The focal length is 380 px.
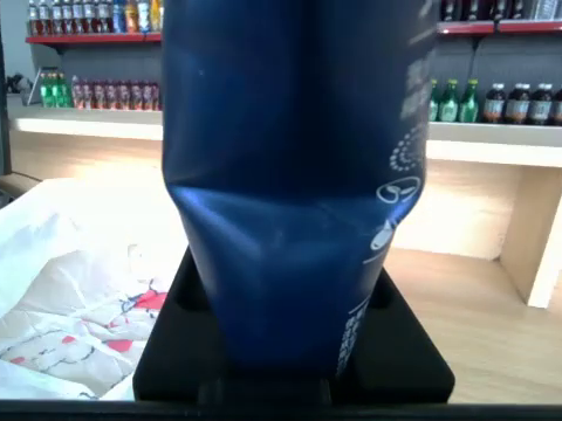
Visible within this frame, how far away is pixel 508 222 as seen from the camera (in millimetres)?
531

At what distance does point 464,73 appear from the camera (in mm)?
1839

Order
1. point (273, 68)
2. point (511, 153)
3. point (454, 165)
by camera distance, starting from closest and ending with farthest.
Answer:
point (273, 68) → point (511, 153) → point (454, 165)

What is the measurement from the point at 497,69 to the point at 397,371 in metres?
2.08

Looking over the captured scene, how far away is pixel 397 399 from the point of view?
0.07 meters

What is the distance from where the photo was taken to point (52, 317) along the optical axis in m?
0.39

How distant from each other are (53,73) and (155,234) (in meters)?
2.05

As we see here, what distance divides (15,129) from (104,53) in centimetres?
165.9

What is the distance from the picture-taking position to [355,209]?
0.05 m

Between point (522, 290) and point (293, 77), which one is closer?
point (293, 77)

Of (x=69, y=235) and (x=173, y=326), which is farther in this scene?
(x=69, y=235)

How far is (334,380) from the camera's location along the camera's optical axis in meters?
0.07

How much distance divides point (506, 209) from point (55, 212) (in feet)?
1.86

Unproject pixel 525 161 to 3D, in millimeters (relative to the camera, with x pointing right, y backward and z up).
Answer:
(254, -425, 51)

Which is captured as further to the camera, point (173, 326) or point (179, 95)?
point (173, 326)

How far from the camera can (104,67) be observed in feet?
6.50

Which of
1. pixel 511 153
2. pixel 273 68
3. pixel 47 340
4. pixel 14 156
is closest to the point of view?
pixel 273 68

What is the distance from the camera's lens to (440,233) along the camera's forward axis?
558mm

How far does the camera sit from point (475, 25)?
64.02 inches

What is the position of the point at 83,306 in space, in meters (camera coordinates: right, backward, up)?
(-0.223, -0.412, -0.109)

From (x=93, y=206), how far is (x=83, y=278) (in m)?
0.09

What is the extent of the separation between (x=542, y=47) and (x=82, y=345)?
2.05 m

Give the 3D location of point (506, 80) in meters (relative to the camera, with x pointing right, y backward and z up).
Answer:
(0.999, -1.804, 0.584)
